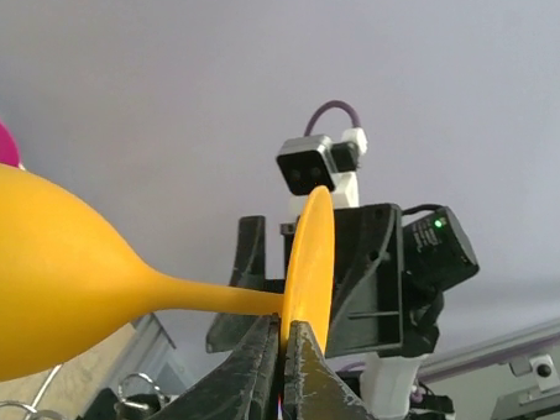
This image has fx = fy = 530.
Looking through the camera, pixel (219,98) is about 0.820 m away.
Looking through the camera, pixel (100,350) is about 0.857 m away.
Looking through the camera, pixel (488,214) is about 0.813 m away.
